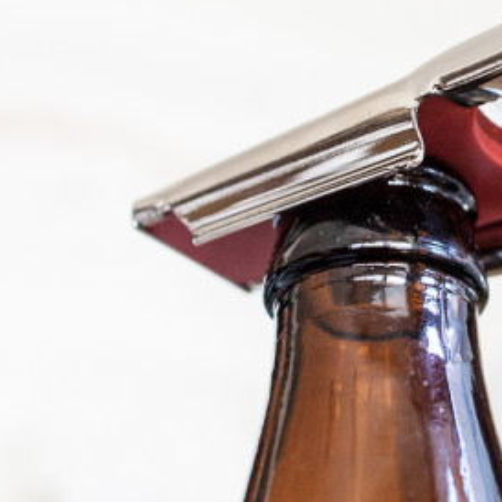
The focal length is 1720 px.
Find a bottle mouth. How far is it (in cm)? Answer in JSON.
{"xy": [381, 231], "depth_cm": 23.1}
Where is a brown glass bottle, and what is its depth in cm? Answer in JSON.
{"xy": [381, 493], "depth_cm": 22.1}
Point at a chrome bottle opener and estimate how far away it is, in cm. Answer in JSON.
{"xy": [486, 127], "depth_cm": 23.6}
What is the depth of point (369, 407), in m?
0.228
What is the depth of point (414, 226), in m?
0.232
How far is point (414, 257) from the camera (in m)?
0.232
